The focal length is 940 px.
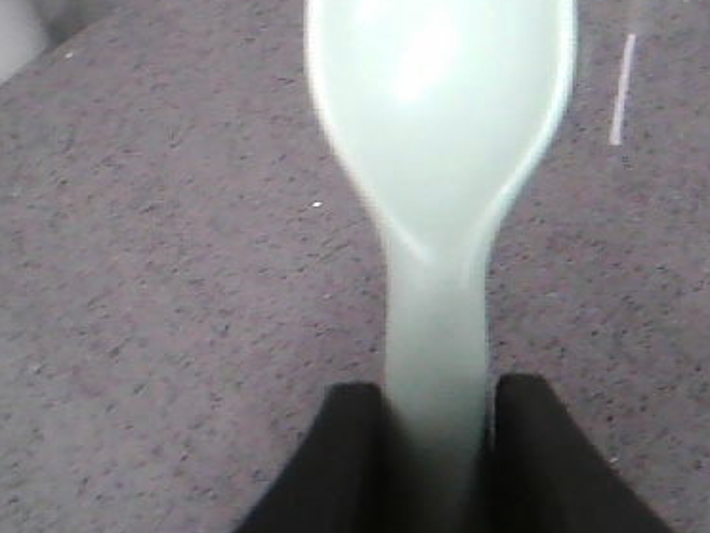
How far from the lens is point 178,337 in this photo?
50.1cm

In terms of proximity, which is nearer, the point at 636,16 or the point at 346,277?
the point at 346,277

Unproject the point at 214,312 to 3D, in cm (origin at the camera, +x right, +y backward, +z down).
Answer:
(-7.2, -50.5, 2.4)

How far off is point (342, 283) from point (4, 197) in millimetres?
208

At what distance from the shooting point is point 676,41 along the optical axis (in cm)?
55.4

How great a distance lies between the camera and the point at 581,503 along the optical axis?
0.09m

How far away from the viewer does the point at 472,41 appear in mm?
135

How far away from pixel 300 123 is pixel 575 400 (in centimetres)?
23.0

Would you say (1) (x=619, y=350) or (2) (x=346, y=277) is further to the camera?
(2) (x=346, y=277)

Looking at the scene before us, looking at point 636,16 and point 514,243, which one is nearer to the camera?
point 514,243

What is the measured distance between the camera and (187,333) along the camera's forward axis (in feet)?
1.64

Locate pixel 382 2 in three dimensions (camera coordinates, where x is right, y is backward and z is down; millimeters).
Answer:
(4, -138, -39)

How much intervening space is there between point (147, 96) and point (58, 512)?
0.25 metres

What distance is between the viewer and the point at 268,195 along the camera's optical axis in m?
0.54

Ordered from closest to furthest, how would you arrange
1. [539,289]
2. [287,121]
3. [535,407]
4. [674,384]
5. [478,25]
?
[535,407], [478,25], [674,384], [539,289], [287,121]

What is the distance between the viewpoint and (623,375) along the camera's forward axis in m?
0.46

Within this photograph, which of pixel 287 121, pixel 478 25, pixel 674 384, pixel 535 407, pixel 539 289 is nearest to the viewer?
pixel 535 407

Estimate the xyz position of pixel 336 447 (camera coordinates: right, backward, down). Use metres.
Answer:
(-0.002, -0.100, 0.019)

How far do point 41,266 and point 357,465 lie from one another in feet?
1.55

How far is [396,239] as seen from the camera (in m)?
0.12

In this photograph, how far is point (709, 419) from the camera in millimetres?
443

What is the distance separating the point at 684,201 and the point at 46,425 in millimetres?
346

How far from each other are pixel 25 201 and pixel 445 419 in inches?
19.44
